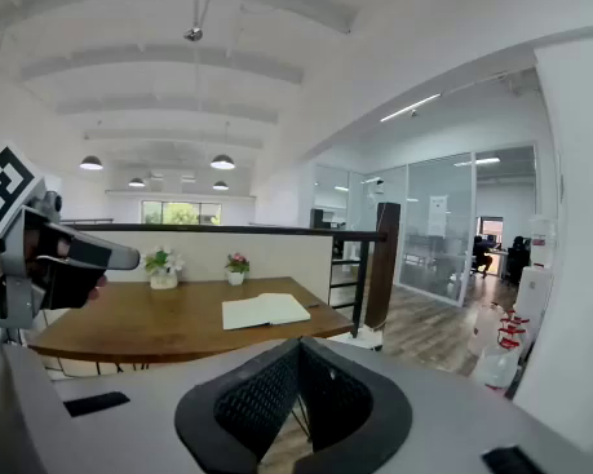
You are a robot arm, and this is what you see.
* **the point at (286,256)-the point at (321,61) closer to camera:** The point at (286,256)
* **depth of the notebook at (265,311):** 0.64 m
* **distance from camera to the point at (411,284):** 3.19 m
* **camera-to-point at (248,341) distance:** 0.48 m
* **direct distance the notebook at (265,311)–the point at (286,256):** 0.51 m
